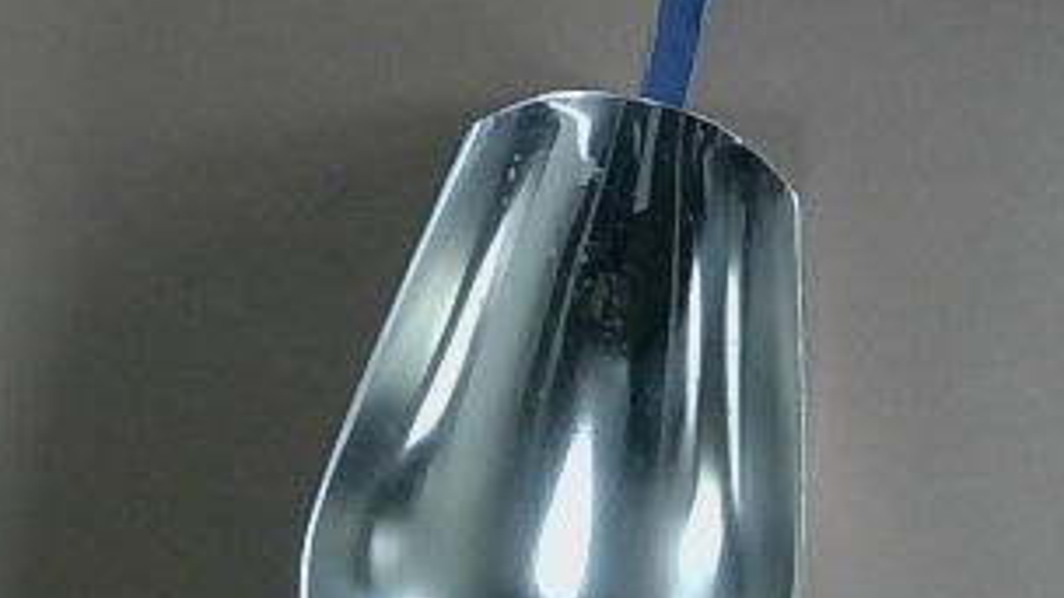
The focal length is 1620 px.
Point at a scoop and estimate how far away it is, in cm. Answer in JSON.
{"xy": [561, 505], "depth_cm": 32.8}
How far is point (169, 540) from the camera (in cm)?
36.0
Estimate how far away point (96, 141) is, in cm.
35.9
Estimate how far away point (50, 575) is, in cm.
36.0
